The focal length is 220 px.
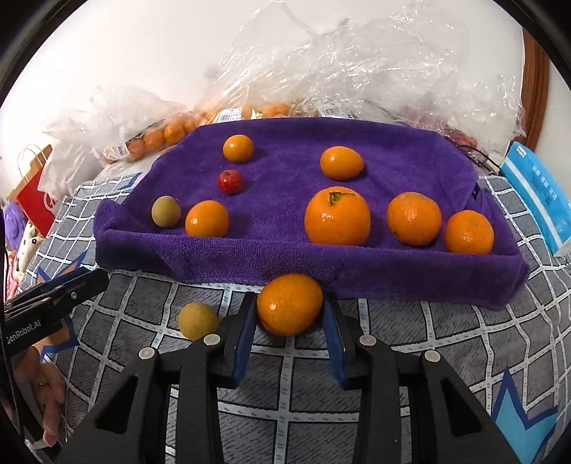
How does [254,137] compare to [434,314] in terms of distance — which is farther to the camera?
[254,137]

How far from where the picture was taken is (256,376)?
100 millimetres

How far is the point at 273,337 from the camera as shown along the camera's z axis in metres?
0.116

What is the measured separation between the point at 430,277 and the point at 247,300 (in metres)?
0.101

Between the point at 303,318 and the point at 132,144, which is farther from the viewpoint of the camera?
the point at 132,144

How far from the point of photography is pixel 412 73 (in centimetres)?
17.5

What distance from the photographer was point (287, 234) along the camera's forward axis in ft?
0.522

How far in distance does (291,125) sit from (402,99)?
0.494 ft

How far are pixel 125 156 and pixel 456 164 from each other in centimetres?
48.6

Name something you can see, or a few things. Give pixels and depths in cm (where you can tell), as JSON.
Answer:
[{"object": "purple towel", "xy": [286, 257], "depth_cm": 11.2}, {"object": "blue packet", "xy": [542, 200]}, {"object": "yellow-green fruit", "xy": [165, 211], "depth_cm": 16.2}, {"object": "red paper bag", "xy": [36, 200]}, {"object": "small red fruit", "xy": [230, 181], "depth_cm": 18.7}, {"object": "small orange", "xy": [289, 303], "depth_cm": 10.0}]

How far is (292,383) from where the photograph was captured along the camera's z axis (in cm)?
9.6

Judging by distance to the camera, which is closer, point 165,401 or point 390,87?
point 165,401

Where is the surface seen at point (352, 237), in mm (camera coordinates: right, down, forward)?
(36, -3, 124)

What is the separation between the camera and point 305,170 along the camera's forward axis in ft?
0.704

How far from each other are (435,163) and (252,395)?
27.7cm

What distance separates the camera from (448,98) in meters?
0.176

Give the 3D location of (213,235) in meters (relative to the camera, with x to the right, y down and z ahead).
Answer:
(-0.052, -0.005, 0.144)

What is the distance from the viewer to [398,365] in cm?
6.4
